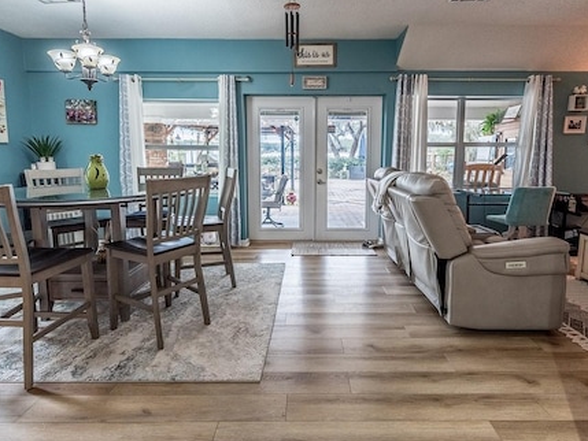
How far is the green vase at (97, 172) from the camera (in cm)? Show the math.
Edge pixels: (97, 153), (97, 190)
True size ≈ 30.5 cm
Apparent size = 190 - 153 = 37 px
Focal length ≈ 340 px
Distance = focal length · true size / apparent size = 340 · 30.5 / 37 = 280.3 cm
